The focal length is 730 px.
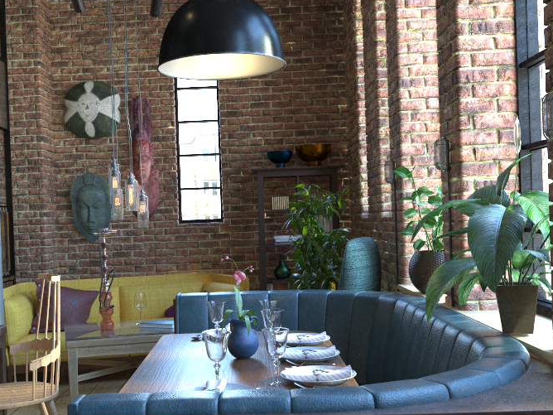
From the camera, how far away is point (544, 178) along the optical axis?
3003 mm

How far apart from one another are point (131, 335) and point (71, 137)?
2.58 meters

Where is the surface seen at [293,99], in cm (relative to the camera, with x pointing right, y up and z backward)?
(15, 98, -669)

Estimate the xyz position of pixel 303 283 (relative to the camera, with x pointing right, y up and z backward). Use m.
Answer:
(0.19, -0.56, -5.34)

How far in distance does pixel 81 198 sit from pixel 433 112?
345cm

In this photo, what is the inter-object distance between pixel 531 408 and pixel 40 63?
555 cm

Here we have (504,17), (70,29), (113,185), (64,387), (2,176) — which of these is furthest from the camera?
(70,29)

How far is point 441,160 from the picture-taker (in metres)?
3.27

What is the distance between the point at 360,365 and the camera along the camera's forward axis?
3.80 m

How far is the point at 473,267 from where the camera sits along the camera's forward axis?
7.87 ft

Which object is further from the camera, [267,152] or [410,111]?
[267,152]

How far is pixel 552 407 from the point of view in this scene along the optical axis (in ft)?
5.58

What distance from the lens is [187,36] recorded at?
2.77 meters

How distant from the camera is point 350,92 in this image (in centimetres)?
640

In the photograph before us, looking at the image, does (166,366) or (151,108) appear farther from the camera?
(151,108)

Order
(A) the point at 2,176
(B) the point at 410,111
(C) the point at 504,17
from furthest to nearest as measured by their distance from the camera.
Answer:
(A) the point at 2,176 > (B) the point at 410,111 > (C) the point at 504,17

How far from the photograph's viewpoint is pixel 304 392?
68.7 inches

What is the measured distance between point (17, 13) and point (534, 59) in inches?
187

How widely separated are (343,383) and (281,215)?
13.7 ft

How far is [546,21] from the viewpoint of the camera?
221 cm

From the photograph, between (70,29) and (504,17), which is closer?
(504,17)

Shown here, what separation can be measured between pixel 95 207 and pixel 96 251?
1.36 ft

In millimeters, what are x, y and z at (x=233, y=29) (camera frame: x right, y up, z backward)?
(-167, 668, -2757)
